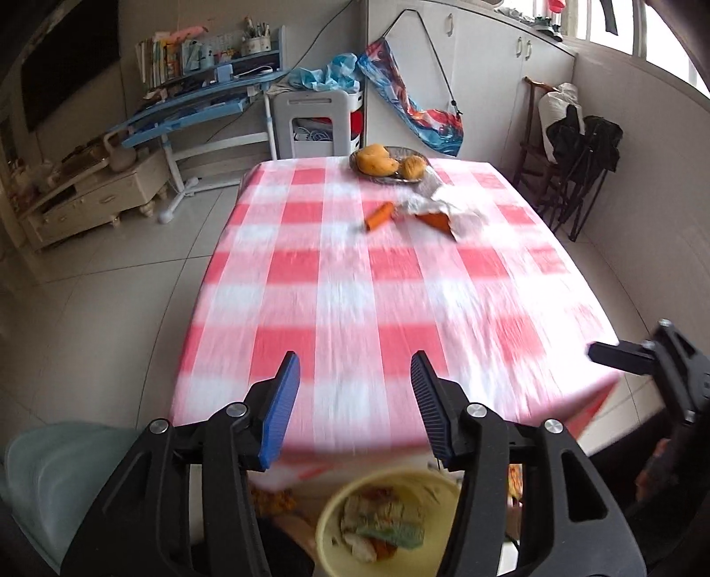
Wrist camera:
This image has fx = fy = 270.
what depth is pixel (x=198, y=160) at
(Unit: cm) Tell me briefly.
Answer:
From where the picture was taken, pixel (x=198, y=160) is about 128.9 centimetres away.
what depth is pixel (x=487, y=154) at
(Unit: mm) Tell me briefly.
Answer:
The camera is separated from pixel (x=487, y=154) by 1229 millimetres.
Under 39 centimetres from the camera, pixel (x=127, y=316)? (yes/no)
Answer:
No.
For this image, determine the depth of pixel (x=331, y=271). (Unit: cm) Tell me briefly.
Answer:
The camera sees pixel (x=331, y=271) at a depth of 29.1 centimetres.
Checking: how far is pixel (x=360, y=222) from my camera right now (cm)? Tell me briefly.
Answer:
Pixel (x=360, y=222) sits 35.1 centimetres from the camera.
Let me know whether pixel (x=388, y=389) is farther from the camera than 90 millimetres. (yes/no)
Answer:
Yes.
